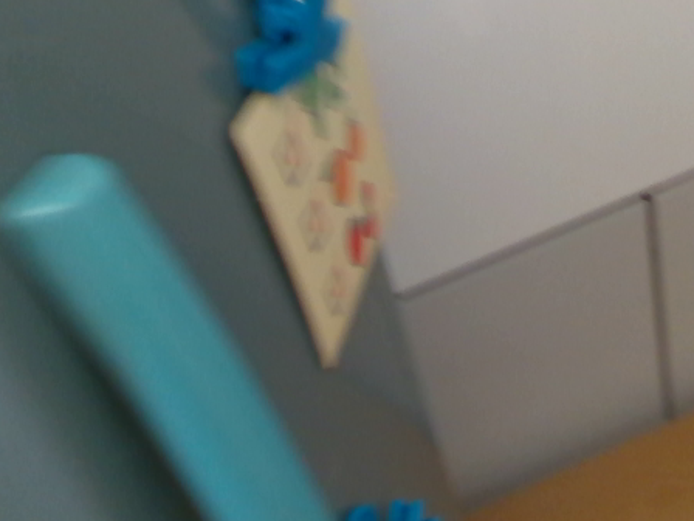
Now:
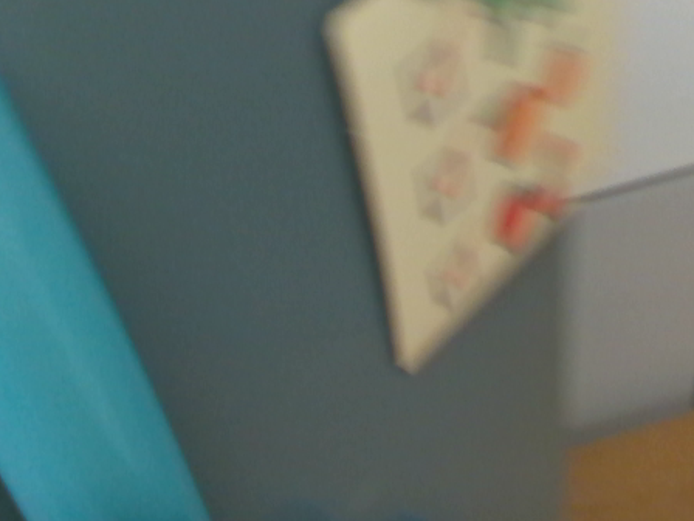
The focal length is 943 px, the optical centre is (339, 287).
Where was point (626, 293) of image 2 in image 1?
[576, 321]
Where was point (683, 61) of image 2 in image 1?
[570, 121]
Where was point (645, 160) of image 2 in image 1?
[560, 205]
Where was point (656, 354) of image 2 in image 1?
[619, 373]
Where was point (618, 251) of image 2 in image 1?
[559, 284]
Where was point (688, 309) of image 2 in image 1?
[638, 329]
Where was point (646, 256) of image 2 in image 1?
[586, 286]
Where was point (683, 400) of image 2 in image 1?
[658, 414]
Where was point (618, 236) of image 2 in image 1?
[555, 271]
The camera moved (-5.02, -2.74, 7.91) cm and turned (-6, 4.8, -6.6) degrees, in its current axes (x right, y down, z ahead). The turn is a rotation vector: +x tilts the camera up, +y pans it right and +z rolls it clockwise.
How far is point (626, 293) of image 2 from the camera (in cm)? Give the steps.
Match in image 1: (576, 321)
Lens distortion: small
Corrected for the turn = (576, 321) rotated by (6, -4.8, 6.6) degrees = (494, 245)
Disparity in x = 494 - 626 = -132 px
Pixels from centre = 494 - 339 = 155 px
Depth = (focal length * move right - pixels from centre * move ahead) / disparity = (943 * (-5.02) - 155 * 7.91) / (-132) = (-4733.86 - 1226.05) / (-132) = -5959.91 / (-132) = 45.2 cm
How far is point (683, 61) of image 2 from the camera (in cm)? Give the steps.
Match in image 1: (570, 121)
Lens distortion: small
Corrected for the turn = (570, 121) rotated by (6, -4.8, 6.6) degrees = (515, 45)
Disparity in x = 515 - 683 = -168 px
Pixels from centre = 515 - 339 = 176 px
Depth = (focal length * move right - pixels from centre * move ahead) / disparity = (943 * (-5.02) - 176 * 7.91) / (-168) = (-4733.86 - 1392.16) / (-168) = -6126.02 / (-168) = 36.5 cm
